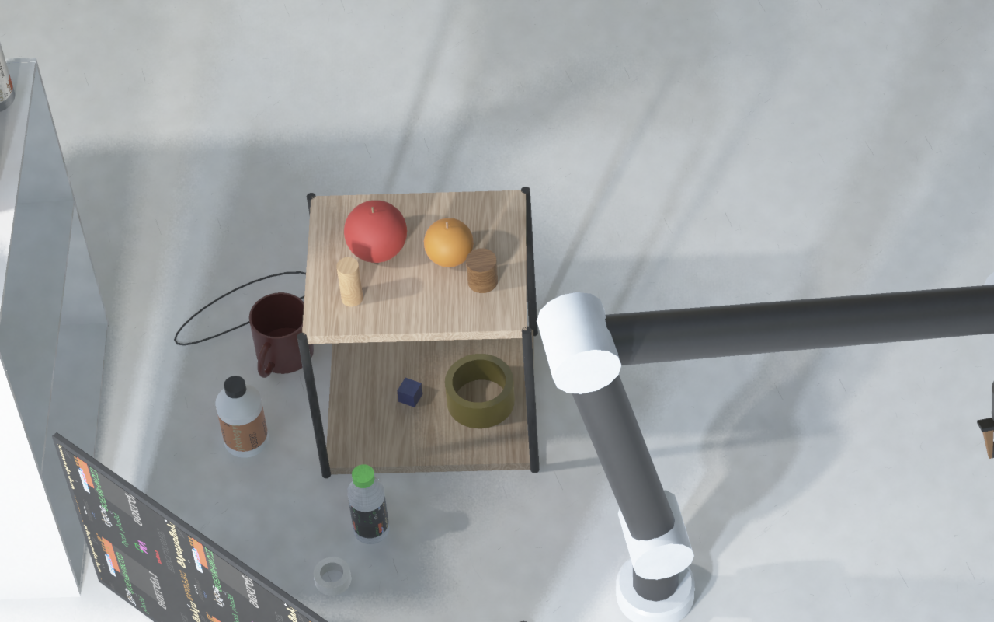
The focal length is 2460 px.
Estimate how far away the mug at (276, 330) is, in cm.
356.7
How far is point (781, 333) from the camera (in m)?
2.918
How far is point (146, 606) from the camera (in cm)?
320.6
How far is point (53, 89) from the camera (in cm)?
395.9
